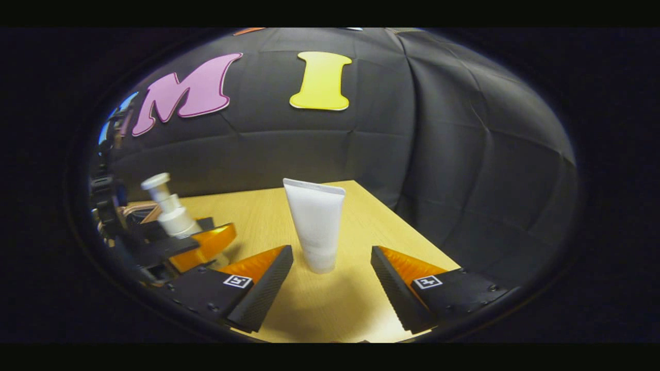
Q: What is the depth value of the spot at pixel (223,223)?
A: 11.9 inches
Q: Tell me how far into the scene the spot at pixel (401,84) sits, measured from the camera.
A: 16.4 inches
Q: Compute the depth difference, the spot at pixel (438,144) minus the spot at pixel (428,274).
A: 15.1 inches
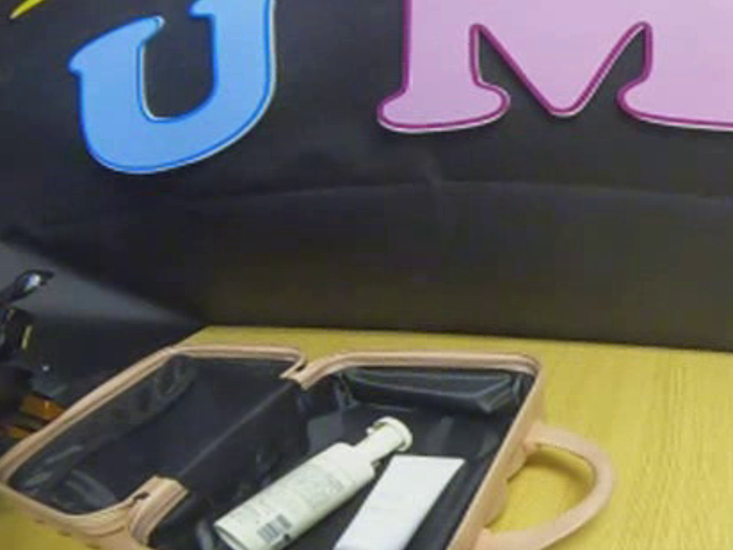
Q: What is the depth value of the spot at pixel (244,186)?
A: 25.5 inches
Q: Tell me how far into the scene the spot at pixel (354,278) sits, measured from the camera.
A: 25.6 inches
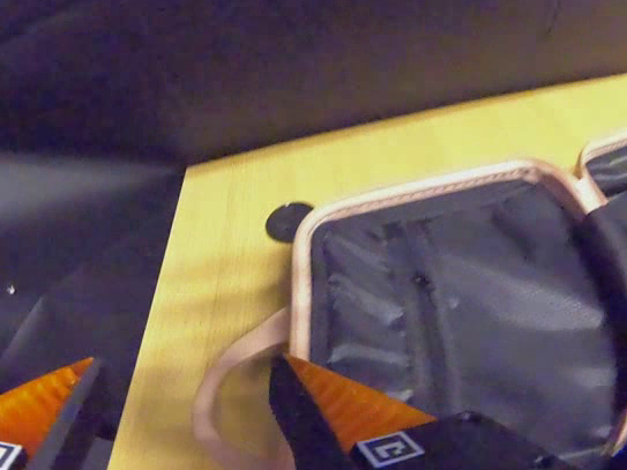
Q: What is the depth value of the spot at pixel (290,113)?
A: 13.9 inches
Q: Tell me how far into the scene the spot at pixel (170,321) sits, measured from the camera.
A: 12.9 inches
